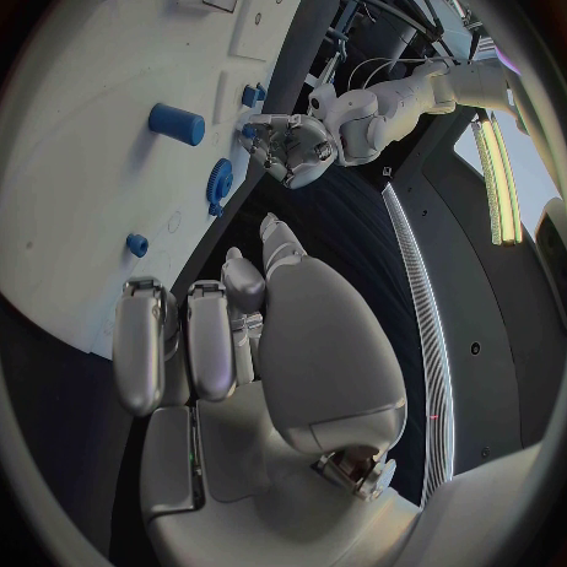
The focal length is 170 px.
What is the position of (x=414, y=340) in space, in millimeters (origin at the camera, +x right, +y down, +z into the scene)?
(1149, 402, 1154)

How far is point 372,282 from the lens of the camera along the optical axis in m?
1.171

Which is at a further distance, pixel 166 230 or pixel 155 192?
pixel 166 230

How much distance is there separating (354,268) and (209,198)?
43.57 inches

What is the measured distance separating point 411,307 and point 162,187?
186.0 cm

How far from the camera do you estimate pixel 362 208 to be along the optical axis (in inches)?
66.58

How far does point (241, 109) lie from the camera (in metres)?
0.175

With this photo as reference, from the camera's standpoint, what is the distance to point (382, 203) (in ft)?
7.276

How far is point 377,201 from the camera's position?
209.8cm

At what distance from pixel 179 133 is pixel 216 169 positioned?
0.151m

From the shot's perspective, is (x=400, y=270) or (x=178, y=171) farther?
(x=400, y=270)

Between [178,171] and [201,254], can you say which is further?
[201,254]

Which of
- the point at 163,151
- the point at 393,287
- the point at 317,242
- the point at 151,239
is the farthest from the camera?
the point at 393,287

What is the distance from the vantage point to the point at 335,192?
1535mm

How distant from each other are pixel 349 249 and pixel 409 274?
0.920 m

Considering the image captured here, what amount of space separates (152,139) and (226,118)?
0.375 feet

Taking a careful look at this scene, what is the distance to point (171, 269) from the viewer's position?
0.633 feet

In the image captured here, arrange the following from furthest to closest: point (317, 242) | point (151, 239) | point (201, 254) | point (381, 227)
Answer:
point (381, 227)
point (317, 242)
point (201, 254)
point (151, 239)

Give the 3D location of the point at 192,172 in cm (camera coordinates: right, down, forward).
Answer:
(-10.3, -10.1, 15.3)

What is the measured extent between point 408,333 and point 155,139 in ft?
5.325

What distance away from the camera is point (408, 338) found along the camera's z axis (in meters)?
1.121

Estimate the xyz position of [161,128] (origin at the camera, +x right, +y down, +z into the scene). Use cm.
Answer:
(-7.5, -7.7, 6.7)

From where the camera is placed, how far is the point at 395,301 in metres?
1.236
